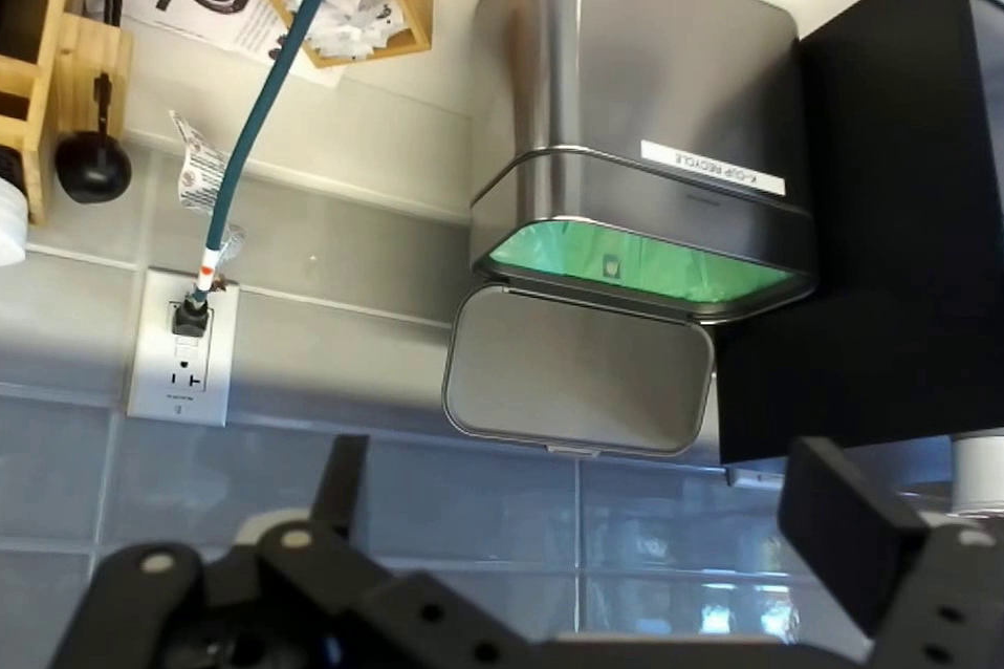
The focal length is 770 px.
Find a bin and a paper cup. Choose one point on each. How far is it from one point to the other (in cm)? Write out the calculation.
Bin: pixel (698, 83), depth ~ 52.6 cm
Paper cup: pixel (994, 475), depth ~ 46.8 cm
Offset across the image ~ 30.6 cm
Depth offset = 52.6 - 46.8 = 5.8 cm
Straight-line distance = sqrt(offset across the image**2 + depth offset**2) = sqrt(30.6**2 + 5.8**2) = 31.1 cm
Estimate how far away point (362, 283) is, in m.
0.657
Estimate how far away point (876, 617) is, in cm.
12.8
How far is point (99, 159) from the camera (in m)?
0.519
